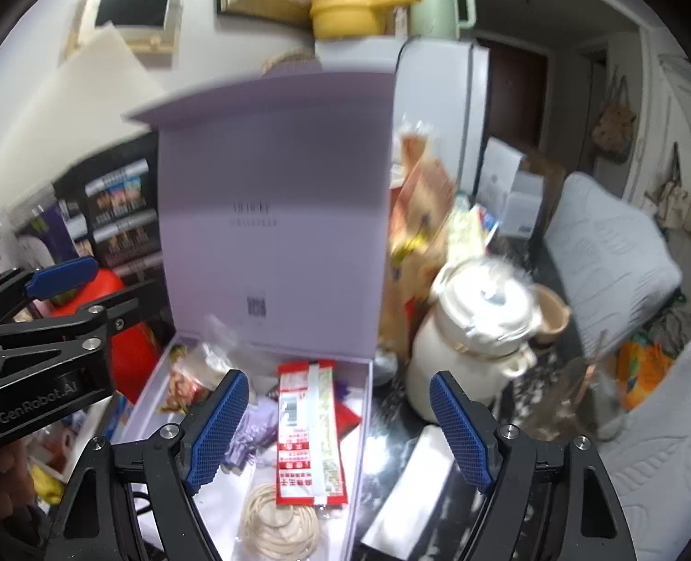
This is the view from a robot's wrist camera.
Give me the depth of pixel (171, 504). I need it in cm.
Roughly 4.1 cm
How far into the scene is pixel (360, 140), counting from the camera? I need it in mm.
Roughly 194 mm
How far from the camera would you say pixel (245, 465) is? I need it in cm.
Roughly 21.4 cm
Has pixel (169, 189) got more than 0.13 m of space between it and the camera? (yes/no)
Yes
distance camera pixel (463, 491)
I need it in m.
Roughly 0.193 m
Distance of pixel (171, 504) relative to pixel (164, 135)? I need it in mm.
Roughly 291 mm
